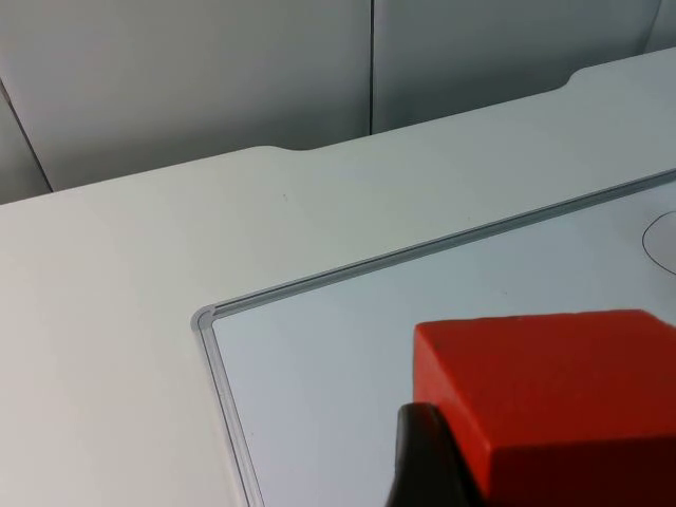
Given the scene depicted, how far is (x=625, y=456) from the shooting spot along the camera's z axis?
92mm

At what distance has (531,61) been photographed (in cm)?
85.0

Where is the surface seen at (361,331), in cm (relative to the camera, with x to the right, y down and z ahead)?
(1.7, 5.8, 56.2)

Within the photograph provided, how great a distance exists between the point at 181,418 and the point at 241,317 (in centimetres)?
10.5

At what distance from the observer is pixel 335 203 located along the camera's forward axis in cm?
68.4

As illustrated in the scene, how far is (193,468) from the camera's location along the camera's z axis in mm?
485

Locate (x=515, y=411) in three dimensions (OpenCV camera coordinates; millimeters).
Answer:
(26, 22, 99)

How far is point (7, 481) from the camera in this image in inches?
19.01

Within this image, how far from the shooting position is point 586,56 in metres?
0.87

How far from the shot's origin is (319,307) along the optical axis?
582 mm

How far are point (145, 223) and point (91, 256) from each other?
6.3cm

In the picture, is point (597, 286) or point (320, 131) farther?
point (320, 131)

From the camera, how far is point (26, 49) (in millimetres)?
643

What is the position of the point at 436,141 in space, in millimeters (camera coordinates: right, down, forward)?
(110, -144, 752)

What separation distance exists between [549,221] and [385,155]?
198 mm

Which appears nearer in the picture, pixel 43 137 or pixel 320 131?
pixel 43 137

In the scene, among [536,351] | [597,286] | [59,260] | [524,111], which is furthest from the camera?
[524,111]

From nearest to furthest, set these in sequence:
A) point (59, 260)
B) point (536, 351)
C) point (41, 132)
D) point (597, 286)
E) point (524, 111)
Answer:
1. point (536, 351)
2. point (597, 286)
3. point (59, 260)
4. point (41, 132)
5. point (524, 111)

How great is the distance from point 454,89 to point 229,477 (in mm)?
575

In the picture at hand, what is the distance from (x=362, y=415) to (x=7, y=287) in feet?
1.18

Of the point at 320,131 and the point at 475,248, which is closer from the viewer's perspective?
the point at 475,248

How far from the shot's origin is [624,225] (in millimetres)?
642

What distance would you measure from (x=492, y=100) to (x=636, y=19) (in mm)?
209
